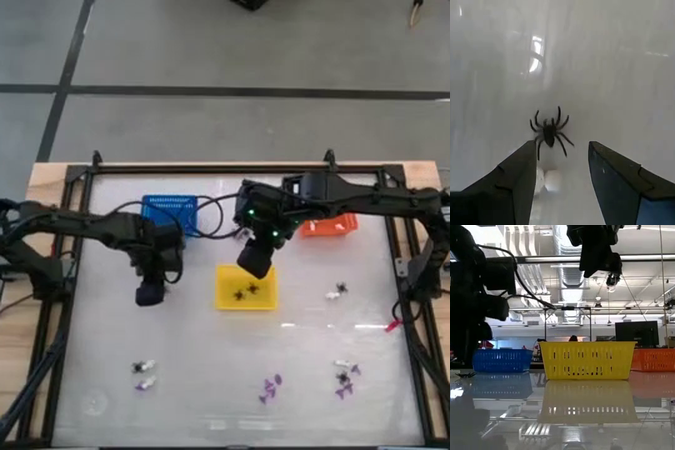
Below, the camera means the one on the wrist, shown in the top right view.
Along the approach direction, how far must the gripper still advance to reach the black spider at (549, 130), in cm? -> It's 2.4 cm.
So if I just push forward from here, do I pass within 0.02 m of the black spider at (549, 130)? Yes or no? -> yes
